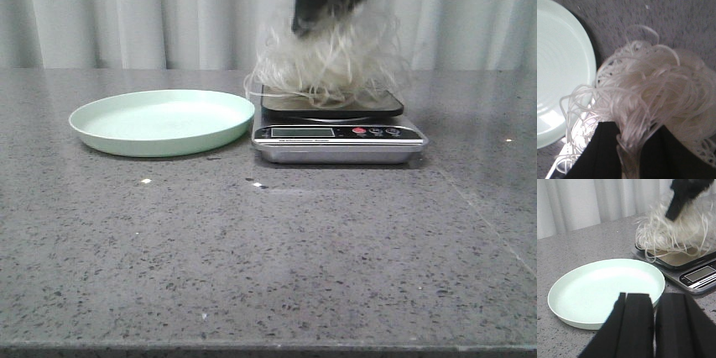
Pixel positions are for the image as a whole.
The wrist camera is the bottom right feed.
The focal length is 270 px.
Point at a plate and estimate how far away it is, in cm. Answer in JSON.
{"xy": [603, 291], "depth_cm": 45.2}
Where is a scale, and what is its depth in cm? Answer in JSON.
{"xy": [700, 269], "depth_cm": 46.0}
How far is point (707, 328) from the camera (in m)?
0.09
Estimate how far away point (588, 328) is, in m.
0.36
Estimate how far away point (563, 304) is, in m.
0.42
